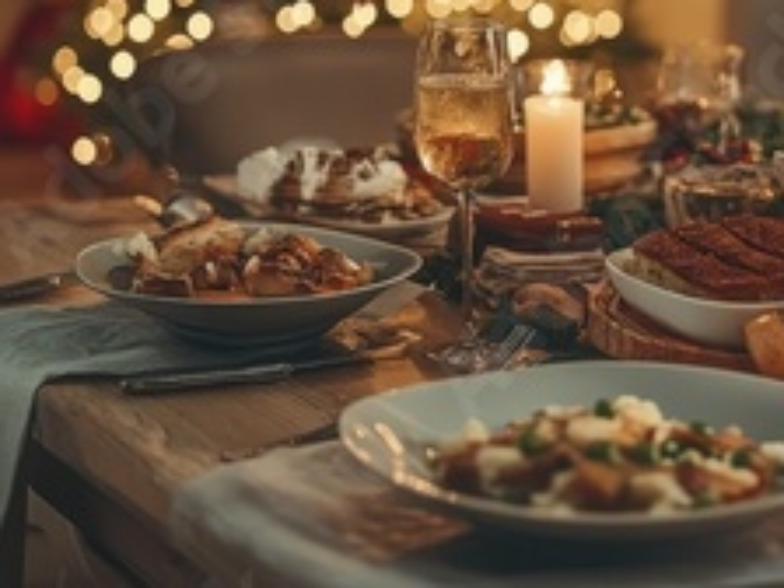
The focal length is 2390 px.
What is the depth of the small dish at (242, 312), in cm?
178.2
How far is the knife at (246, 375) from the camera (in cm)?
173.3
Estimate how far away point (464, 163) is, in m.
1.92
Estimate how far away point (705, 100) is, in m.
2.62
